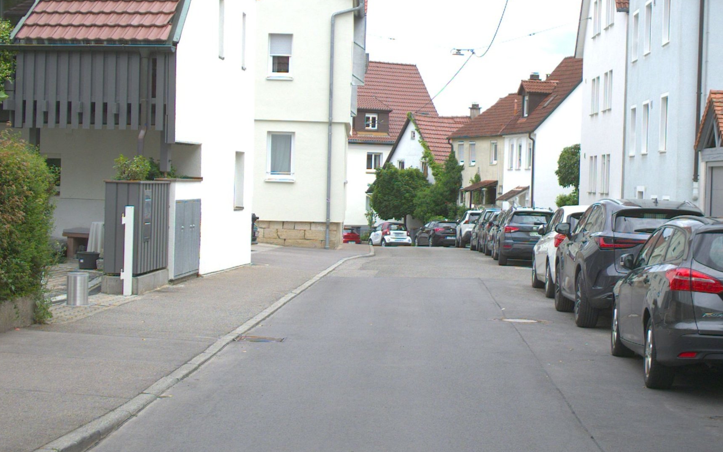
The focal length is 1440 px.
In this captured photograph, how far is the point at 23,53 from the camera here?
23.7m

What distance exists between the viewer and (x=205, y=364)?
13.1 meters

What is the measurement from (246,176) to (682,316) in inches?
682

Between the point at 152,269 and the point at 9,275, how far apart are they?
285 inches

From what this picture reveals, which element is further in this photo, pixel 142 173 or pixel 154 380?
pixel 142 173

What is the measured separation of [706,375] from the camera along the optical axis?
12066 millimetres

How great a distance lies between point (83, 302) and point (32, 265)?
428cm

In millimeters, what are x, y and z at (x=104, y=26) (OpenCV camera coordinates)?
(-4141, -3186, 23257)

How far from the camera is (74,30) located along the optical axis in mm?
23459

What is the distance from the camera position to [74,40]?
76.2ft

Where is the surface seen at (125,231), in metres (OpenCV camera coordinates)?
(-3.40, 0.08, 20.83)

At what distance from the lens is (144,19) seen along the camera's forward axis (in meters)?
23.3

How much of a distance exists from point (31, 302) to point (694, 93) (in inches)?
913

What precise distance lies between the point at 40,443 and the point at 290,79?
115 ft

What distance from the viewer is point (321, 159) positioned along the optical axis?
4318cm

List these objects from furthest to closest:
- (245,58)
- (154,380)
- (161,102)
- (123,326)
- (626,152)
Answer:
(626,152) → (245,58) → (161,102) → (123,326) → (154,380)

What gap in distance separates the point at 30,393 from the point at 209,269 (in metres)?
14.1

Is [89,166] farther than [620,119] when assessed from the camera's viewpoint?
No

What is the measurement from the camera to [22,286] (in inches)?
562

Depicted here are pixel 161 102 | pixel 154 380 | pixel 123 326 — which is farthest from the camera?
pixel 161 102

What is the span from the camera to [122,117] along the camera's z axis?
905 inches

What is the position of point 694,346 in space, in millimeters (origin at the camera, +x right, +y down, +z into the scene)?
(2637, 950, 11438)
